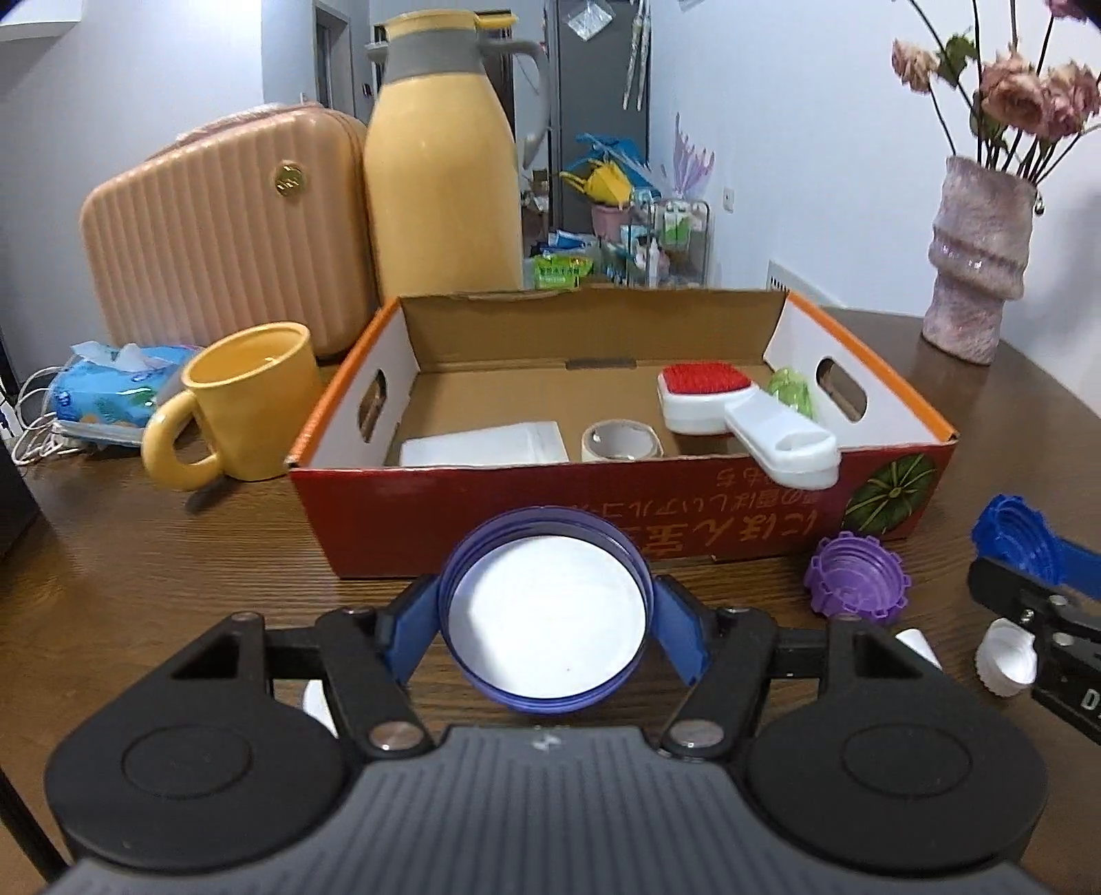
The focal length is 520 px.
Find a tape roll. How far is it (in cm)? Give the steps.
Position in the image: (619, 440)
Endpoints: (580, 441), (659, 439)
Span in pixels = sqrt((659 - 580)^2 + (441 - 439)^2) = 79 px
Real span ≈ 4.5 cm
Depth = focal length * real span / span in pixels = 520 * 4.5 / 79 = 29.6 cm
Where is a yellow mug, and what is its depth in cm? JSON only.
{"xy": [241, 407], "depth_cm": 27.4}
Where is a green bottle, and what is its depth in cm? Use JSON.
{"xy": [790, 388], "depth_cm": 32.8}
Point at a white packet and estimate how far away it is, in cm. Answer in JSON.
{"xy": [481, 444], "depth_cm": 25.1}
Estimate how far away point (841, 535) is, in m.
0.228
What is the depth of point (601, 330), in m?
0.403
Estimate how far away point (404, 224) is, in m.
0.382
